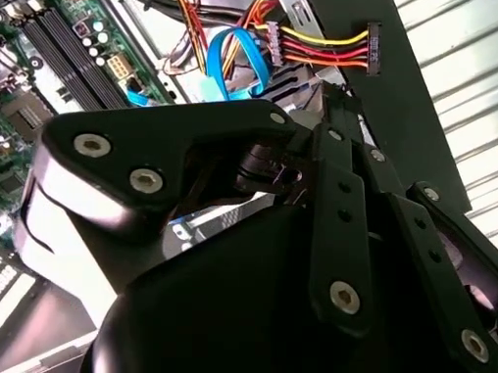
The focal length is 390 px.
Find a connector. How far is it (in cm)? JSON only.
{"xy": [374, 25], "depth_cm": 17.3}
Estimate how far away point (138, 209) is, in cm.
6.7
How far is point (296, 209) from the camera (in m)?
0.09
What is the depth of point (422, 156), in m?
0.22
